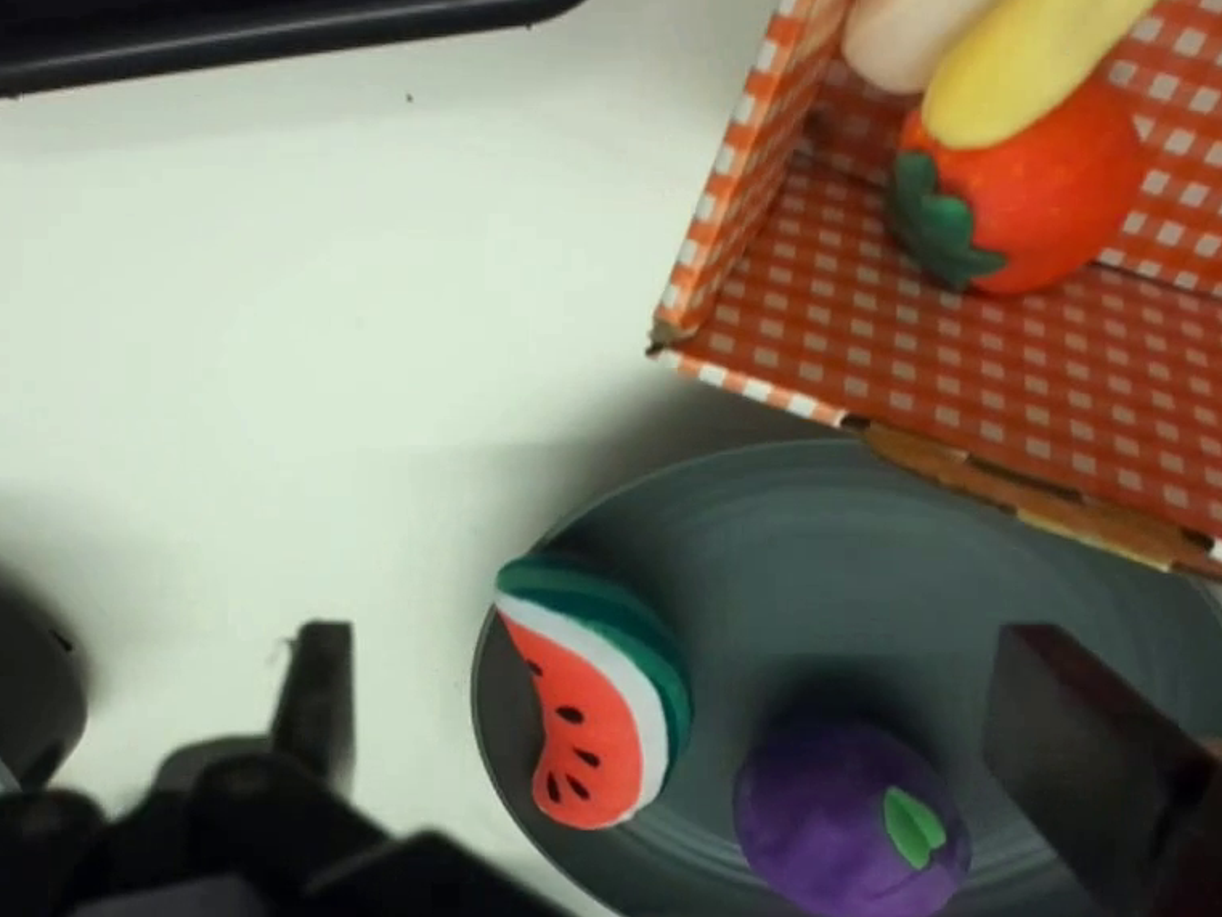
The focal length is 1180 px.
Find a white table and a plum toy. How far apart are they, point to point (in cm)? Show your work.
White table: pixel (177, 334), depth ~ 41.5 cm
Plum toy: pixel (851, 829), depth ~ 36.4 cm
Difference across the image ~ 27.2 cm
Depth difference = 41.5 - 36.4 = 5.1 cm
Total distance = sqrt(difference across the image**2 + depth difference**2) = sqrt(27.2**2 + 5.1**2) = 27.7 cm
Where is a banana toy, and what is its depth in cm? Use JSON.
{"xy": [1044, 36], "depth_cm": 23.6}
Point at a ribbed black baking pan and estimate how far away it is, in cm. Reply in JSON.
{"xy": [273, 45], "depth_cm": 32.6}
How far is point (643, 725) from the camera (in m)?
0.379
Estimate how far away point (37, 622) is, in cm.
51.5
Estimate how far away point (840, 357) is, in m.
0.273
